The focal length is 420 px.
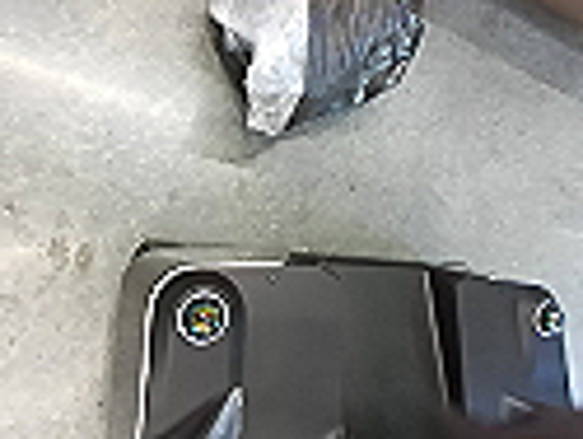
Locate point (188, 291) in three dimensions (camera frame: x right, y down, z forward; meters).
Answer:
(-0.106, 0.075, 0.443)

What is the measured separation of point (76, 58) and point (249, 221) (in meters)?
0.390

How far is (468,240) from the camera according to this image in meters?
1.023

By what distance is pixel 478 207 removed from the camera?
41.00 inches

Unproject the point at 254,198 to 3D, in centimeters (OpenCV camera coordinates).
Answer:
(-6.9, -3.9, 78.9)

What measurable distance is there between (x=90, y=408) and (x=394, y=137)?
2.550 feet

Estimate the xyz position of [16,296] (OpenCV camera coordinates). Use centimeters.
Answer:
(-41.5, 11.6, 64.6)

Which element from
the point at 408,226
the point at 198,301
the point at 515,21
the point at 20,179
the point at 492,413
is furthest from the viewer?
the point at 515,21

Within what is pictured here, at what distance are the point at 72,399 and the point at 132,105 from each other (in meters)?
0.482

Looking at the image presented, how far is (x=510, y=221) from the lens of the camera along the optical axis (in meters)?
1.088

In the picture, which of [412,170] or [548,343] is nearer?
[548,343]

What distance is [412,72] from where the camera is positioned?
97.8 centimetres

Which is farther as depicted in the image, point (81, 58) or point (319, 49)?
point (81, 58)

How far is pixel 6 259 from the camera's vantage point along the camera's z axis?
2.114ft

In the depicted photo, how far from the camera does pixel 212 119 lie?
76.9cm

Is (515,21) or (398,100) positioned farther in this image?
(515,21)

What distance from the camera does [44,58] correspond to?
67.8 cm

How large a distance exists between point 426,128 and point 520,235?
0.396 meters

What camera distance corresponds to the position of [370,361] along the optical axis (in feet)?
1.859

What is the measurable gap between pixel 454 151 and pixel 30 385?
38.09 inches

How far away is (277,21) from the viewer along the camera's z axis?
1.874ft

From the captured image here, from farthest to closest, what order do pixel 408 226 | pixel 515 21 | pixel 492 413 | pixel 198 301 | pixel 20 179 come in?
pixel 515 21, pixel 408 226, pixel 20 179, pixel 492 413, pixel 198 301

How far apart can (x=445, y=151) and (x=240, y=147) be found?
51.5cm
